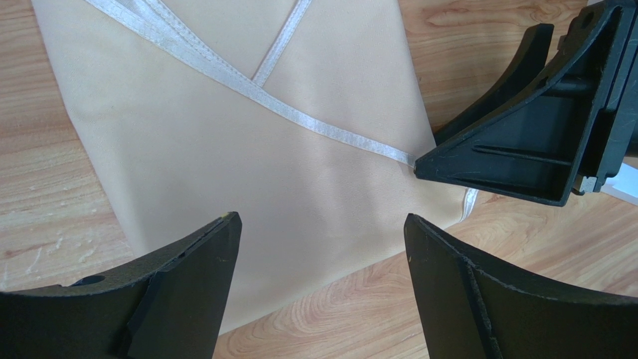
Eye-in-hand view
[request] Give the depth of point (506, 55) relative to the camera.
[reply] 0.292 m
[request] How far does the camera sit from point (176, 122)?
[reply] 0.189 m
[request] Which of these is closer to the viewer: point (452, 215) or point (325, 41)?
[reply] point (325, 41)
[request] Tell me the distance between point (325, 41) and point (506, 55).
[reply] 0.179 m
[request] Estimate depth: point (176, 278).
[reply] 0.086 m
